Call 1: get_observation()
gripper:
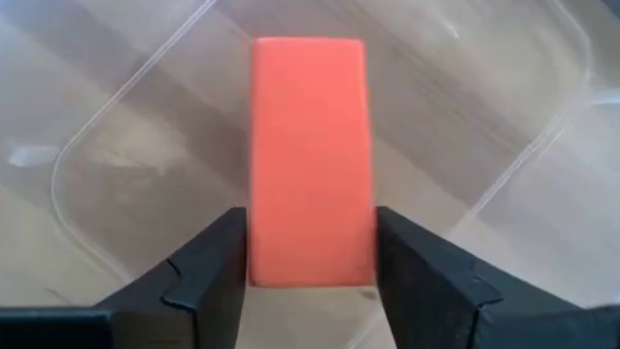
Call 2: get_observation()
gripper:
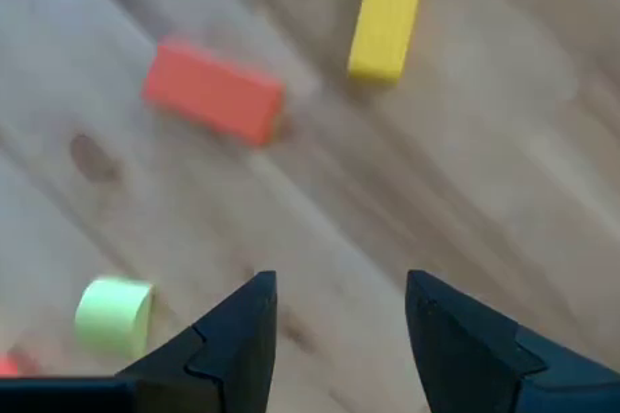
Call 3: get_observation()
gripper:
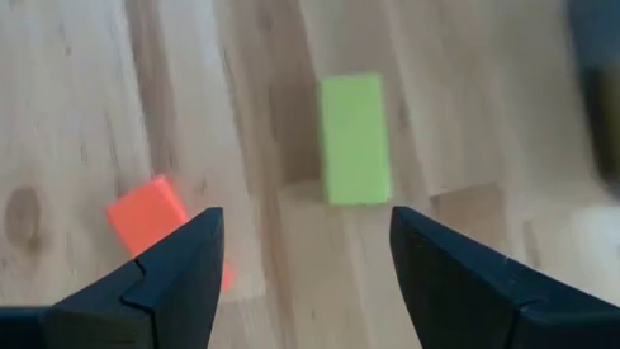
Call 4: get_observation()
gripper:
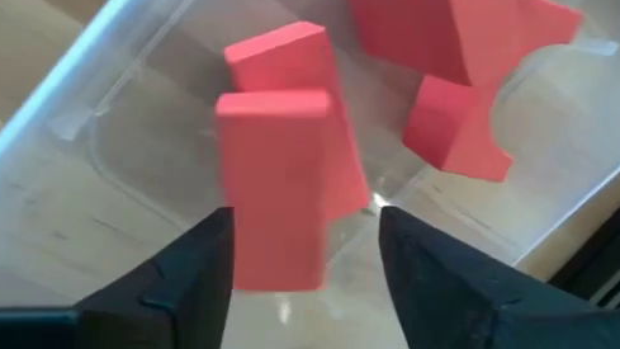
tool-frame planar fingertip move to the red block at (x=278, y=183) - left by 0.009 metres, up by 0.008 metres
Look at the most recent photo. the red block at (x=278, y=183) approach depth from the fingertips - 0.008 metres
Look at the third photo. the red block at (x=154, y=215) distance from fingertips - 0.102 metres
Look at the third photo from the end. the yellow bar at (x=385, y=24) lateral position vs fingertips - right by 0.025 metres
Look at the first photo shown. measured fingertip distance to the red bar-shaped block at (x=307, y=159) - 0.019 metres
